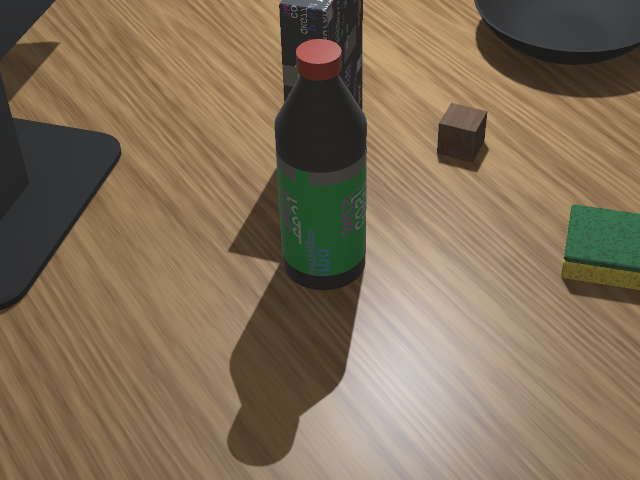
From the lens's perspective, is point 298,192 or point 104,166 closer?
point 298,192

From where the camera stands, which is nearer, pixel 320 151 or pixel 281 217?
pixel 320 151

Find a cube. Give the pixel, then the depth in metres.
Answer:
(461, 132), 0.910 metres

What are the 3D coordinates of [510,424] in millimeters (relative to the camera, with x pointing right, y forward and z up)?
(127, 718, -123)

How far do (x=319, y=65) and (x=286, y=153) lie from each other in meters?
0.071

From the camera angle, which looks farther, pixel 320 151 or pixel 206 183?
pixel 206 183

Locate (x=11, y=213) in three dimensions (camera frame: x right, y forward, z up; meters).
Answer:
(-0.249, 0.874, 0.021)

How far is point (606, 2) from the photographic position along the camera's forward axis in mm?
1090

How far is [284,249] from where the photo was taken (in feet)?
2.667

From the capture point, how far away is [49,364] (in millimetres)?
766

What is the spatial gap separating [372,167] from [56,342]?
0.307 metres

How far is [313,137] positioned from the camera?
0.724m

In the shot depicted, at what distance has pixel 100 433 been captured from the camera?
0.720m

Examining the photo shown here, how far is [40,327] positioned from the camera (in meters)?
0.793

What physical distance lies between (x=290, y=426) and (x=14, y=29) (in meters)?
0.412

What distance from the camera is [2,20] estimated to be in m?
0.867

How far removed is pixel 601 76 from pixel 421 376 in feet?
1.357

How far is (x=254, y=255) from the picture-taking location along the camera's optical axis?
2.772 feet
